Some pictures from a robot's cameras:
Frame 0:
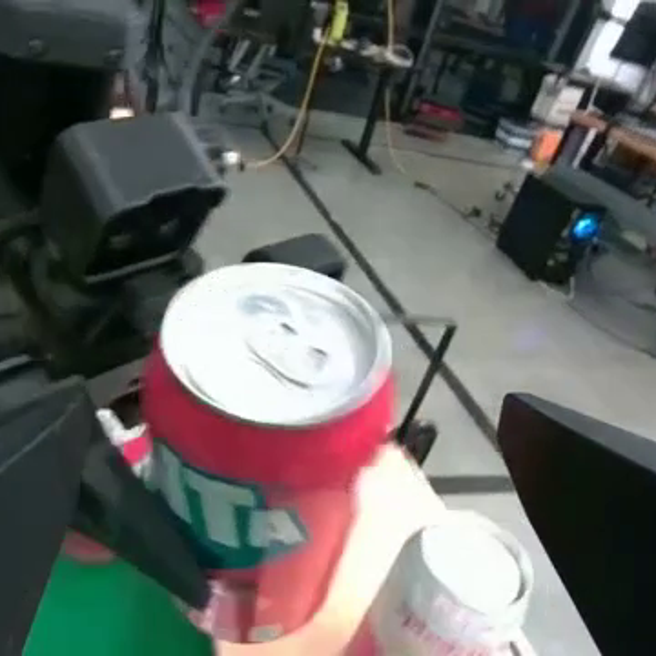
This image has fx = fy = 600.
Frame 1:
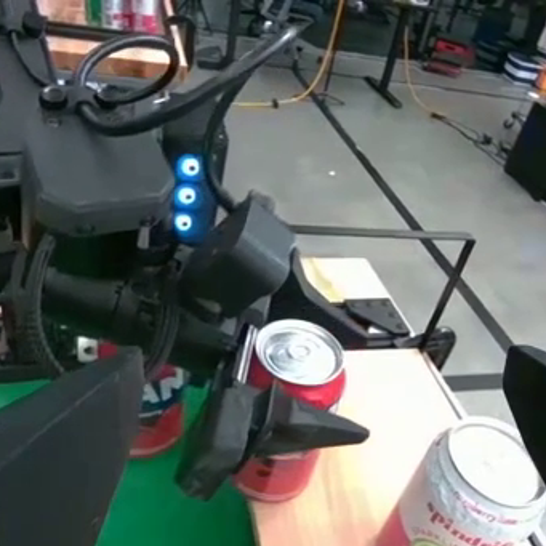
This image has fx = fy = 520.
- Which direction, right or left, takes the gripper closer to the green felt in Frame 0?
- Left
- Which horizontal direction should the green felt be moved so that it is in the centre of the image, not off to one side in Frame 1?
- Right
